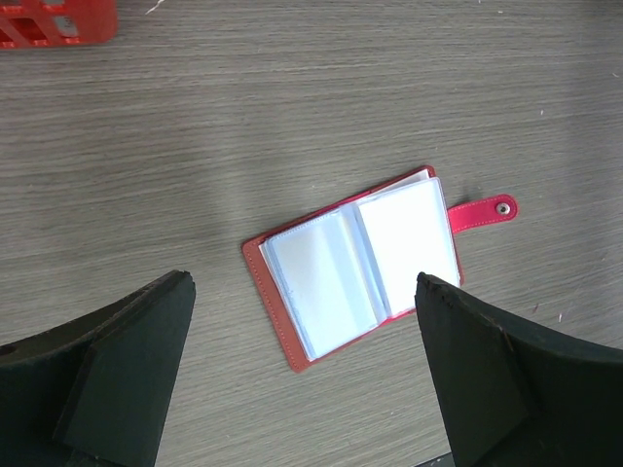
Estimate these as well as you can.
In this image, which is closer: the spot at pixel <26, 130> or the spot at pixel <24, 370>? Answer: Between the spot at pixel <26, 130> and the spot at pixel <24, 370>, the one that comes first in depth is the spot at pixel <24, 370>.
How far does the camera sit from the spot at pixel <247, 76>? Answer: The spot at pixel <247, 76> appears at a camera distance of 24.6 centimeters.
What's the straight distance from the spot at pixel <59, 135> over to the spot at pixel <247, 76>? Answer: The distance of the spot at pixel <59, 135> from the spot at pixel <247, 76> is about 11.6 centimeters.
